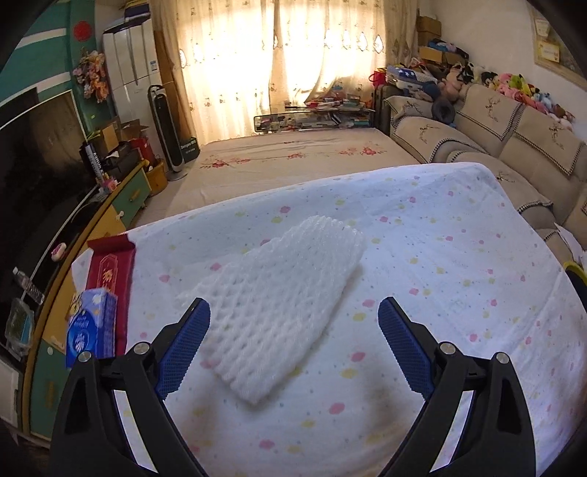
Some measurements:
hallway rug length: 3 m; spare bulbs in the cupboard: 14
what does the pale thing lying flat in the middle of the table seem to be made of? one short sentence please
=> it seems to be made of soft fabric.
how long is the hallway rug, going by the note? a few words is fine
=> 3 m long
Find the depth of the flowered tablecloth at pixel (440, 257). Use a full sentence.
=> The flowered tablecloth at pixel (440, 257) has a depth from the camera of 18cm.
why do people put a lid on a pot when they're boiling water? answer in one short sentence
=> the lid keeps heat in so the water boils faster.
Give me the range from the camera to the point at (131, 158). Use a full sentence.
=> The camera sees the point at (131, 158) at a depth of 138cm.
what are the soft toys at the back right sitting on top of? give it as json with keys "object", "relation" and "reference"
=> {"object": "soft toys", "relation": "on", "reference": "sofa"}
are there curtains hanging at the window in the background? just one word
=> yes
